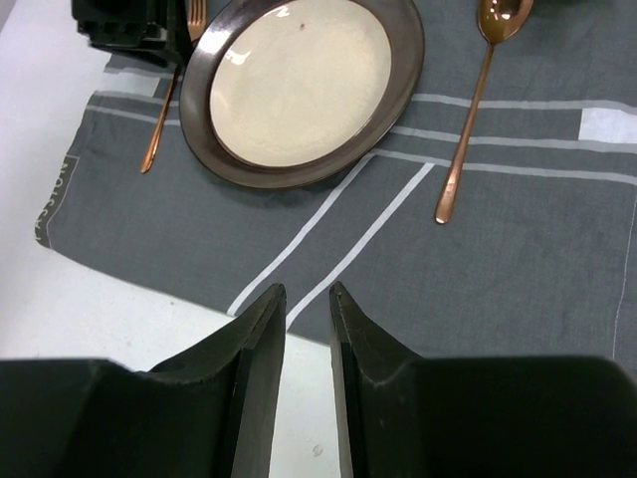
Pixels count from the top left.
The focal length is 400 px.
Prompt: What's the distance to the surface at 237,201 from the camera position? Measure in millimeters. A rough figure will do. Answer in a sentence.
Response: The range from the camera to the surface at 237,201 is 348 millimeters.

Prompt: What's the distance to the surface at 323,412 from the camera position? Measure in millimeters. A rough figure will do. Answer in a sentence.
Response: The range from the camera to the surface at 323,412 is 284 millimeters.

Prompt: What's the distance to the surface at 29,47 from the camera position? Measure in millimeters. A rough figure will do. Answer in a sentence.
Response: The range from the camera to the surface at 29,47 is 523 millimeters.

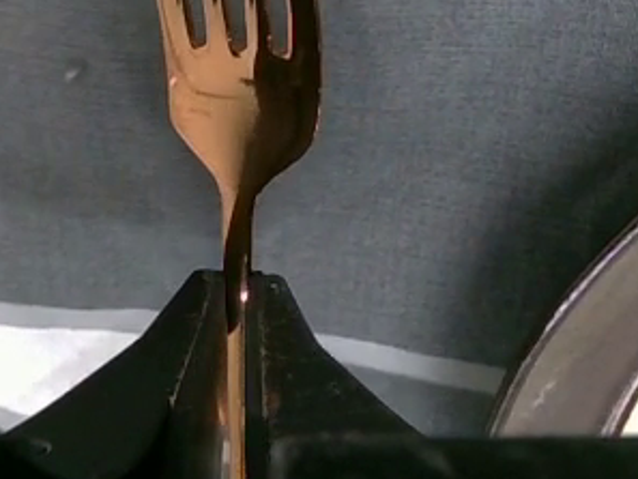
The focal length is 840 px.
Prompt: What's the distance to the surface at 503,218 from the camera position? Measure in millimeters. A rough figure will do. Answer in a sentence.
Response: The range from the camera to the surface at 503,218 is 152 millimeters.

Prompt: What's the distance to the surface at 497,28 from the camera position? Measure in millimeters. A rough figure will do. Answer in a sentence.
Response: The range from the camera to the surface at 497,28 is 136 millimeters.

Prompt: What's the distance to the surface at 301,52 from the camera position? Measure in millimeters. A rough figure will do. Answer in a sentence.
Response: The range from the camera to the surface at 301,52 is 126 millimeters.

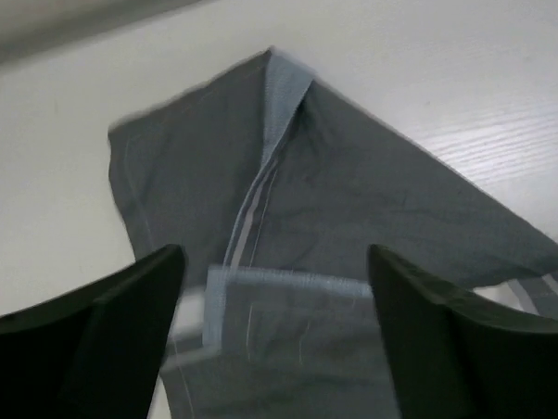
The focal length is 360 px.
Prompt: What's the distance to the surface at 361,402 from the camera position? Measure in millimeters. A rough figure will do. Answer in a sentence.
Response: The range from the camera to the surface at 361,402 is 281 millimeters.

Prompt: What's the distance to the surface at 544,116 from the camera position? Measure in millimeters. A rough figure will do. Answer in a sentence.
Response: The range from the camera to the surface at 544,116 is 282 millimeters.

Prompt: What's the distance to the surface at 413,0 from the camera position? Measure in millimeters. A rough figure will do. Answer in a sentence.
Response: The range from the camera to the surface at 413,0 is 320 millimeters.

